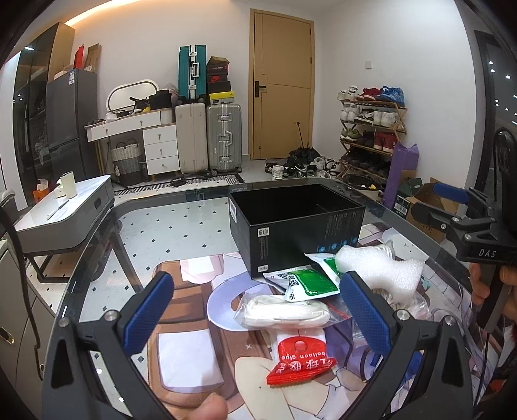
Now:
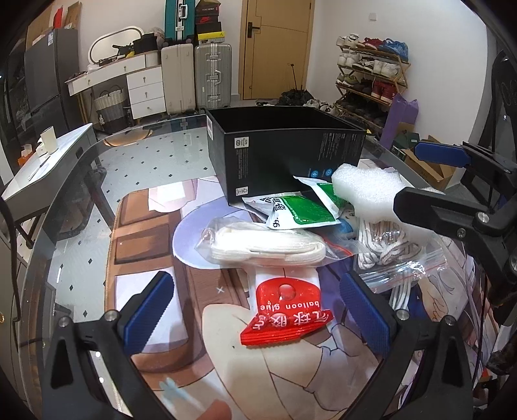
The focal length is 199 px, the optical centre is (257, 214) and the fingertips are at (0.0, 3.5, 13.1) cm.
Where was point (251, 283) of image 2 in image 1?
[273, 341]
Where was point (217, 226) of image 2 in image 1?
[246, 300]
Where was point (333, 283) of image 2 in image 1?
[336, 337]
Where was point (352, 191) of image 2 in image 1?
[349, 269]
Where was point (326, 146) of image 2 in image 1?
[331, 226]
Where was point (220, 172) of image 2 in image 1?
[243, 250]
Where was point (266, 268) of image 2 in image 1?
[285, 330]
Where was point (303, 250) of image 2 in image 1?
[312, 317]
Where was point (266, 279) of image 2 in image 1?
[285, 338]
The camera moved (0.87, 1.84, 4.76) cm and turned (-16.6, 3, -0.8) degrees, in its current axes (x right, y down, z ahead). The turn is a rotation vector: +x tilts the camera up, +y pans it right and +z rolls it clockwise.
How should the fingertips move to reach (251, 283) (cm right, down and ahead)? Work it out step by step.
Match in image 1: (273, 341)
Lens distortion: too large to triangulate
Depth by eye ≈ 13.6 cm
Right of the camera ≈ -0.4 cm
Down from the camera ≈ 4.9 cm
From the fingertips = (right, down, depth) - fingertips = (-0.4, 4.9, 13.6) - (0.0, 3.5, 13.1) = (-0.4, 1.4, 0.5) cm
Would closing now pinch that exact spot? maybe
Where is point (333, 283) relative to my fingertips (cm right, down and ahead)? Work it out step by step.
Match in image 1: (336, 337)
Lens distortion: too large to triangulate
Depth by eye ≈ 14.6 cm
Right of the camera ≈ 6.2 cm
Down from the camera ≈ 5.5 cm
From the fingertips = (right, down, depth) - fingertips = (6.2, 5.5, 14.6) - (0.0, 3.5, 13.1) = (6.2, 2.0, 1.5) cm
Would closing now pinch that exact spot? no
